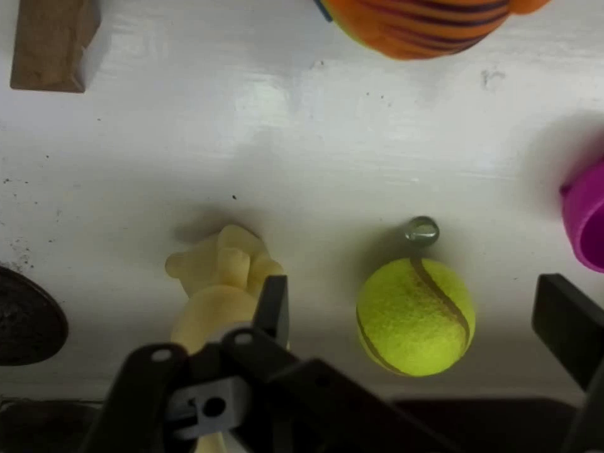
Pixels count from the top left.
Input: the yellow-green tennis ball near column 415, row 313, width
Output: Roughly 2.4 inches
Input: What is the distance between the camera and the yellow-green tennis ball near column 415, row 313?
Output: Roughly 8.9 inches
